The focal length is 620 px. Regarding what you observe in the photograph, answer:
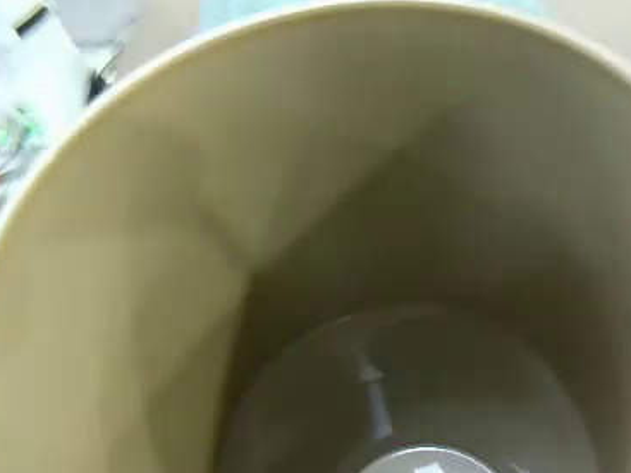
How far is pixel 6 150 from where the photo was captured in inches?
33.17

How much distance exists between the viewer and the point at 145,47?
0.707m

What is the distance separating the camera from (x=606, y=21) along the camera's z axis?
1.767 ft

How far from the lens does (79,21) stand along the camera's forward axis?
291.1 centimetres

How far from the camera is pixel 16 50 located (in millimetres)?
786

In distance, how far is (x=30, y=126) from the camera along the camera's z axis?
0.861m

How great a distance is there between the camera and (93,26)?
2815mm
